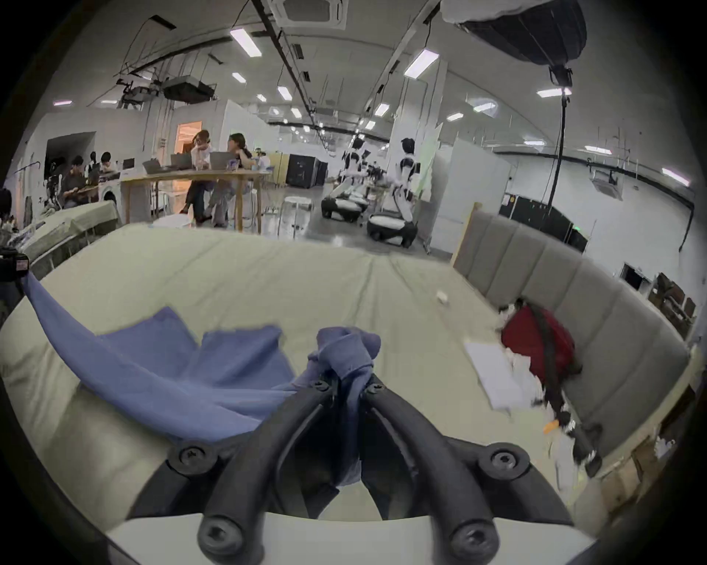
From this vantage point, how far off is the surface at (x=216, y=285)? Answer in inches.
~19.8 inches

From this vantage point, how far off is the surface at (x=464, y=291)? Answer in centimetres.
~79.6 centimetres

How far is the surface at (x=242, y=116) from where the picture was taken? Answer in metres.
~5.105 metres

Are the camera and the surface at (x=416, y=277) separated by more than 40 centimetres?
yep

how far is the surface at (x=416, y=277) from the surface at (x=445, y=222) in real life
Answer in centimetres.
~242.7 centimetres

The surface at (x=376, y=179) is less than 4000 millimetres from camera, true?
yep

